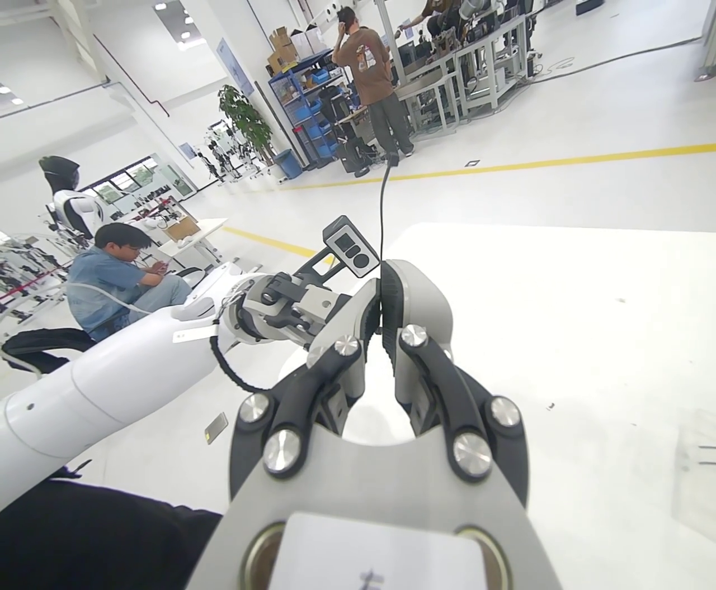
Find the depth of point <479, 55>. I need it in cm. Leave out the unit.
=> 329.3
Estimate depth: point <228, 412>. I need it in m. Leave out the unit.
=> 1.440
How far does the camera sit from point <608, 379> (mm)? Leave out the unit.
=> 321
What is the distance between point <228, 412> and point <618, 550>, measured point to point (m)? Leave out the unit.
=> 1.721
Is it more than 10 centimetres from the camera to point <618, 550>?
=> yes
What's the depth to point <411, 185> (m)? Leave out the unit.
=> 2.798
